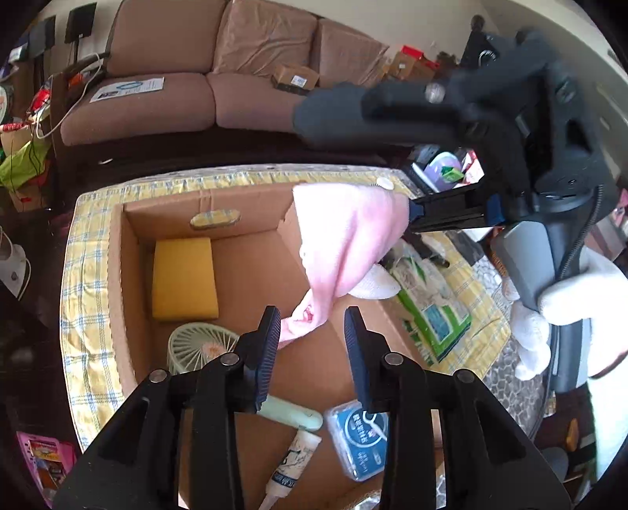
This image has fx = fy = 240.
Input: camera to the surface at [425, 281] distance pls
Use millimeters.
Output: 380 millimeters or so.
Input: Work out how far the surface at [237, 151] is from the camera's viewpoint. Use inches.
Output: Close to 34.8 inches.
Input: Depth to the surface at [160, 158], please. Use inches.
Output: Approximately 29.2 inches.
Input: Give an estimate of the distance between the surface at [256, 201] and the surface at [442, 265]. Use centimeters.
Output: It comes to 38.8 centimeters.
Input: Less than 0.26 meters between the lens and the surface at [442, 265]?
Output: no
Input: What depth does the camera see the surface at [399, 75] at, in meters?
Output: Roughly 1.635 meters.
